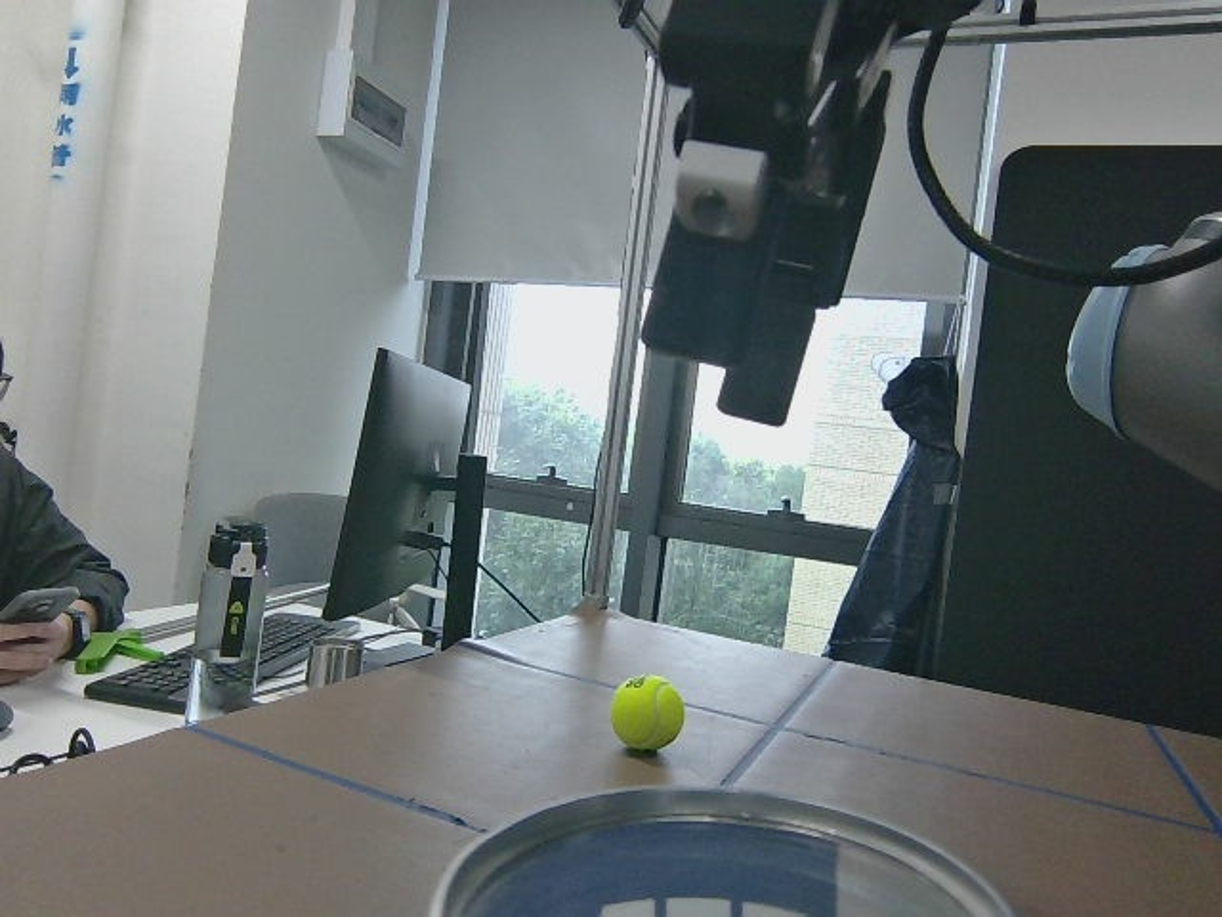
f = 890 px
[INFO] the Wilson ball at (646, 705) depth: 775 millimeters
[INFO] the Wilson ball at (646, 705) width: 64 millimeters
